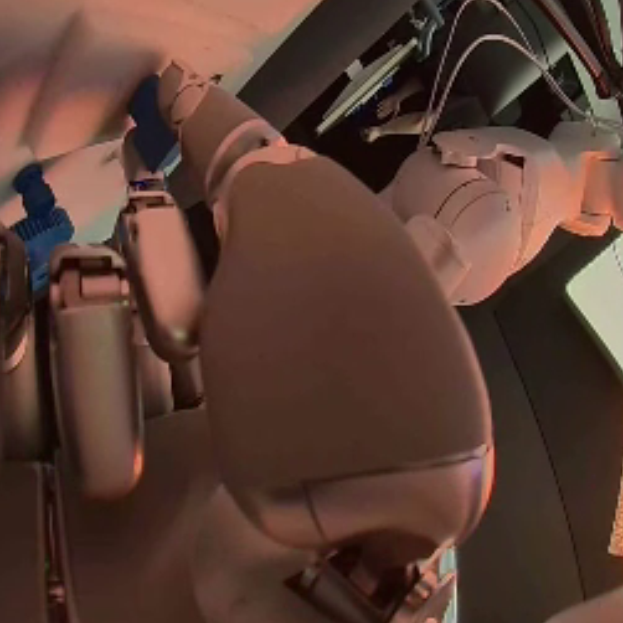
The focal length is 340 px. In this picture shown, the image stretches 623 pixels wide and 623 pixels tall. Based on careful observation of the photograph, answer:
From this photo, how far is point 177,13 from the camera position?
0.297 feet

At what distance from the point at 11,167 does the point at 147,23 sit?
0.070 m

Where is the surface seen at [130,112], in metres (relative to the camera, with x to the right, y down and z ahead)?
(-0.070, -0.062, 0.107)

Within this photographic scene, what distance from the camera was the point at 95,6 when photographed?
0.061 metres

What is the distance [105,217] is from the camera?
218 millimetres

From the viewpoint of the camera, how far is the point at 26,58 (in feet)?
0.181

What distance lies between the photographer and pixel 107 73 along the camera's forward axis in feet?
0.270

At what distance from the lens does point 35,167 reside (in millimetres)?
97

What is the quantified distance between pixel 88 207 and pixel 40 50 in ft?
0.455

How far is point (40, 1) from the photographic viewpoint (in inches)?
1.81

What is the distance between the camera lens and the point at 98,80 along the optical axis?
81 mm

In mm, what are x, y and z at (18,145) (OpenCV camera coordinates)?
(-102, -43, 80)

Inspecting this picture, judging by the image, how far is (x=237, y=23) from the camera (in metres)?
0.125

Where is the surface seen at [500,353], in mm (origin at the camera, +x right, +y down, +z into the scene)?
(1275, 275, 2167)
